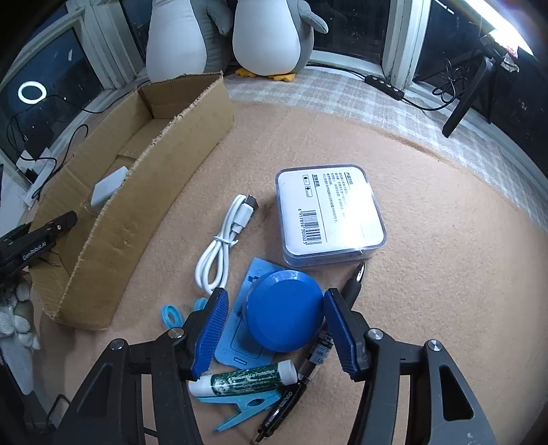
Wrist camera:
When you look at this picture and think about how far things are from the camera, which would you say is nearer, the point at (276,55) or the blue flat card near (240,342)?
Answer:
Looks like the blue flat card near (240,342).
Please report the distance between the lens and the round blue lid near (284,313). No need to be exact.
Answer:
That's 11 cm.
the depth at the box near (144,192)? No need to be exact.
Answer:
About 13 cm from the camera.
camera to the point at (369,132) distance pls
No need to be exact.
Answer:
Maybe 20 cm.
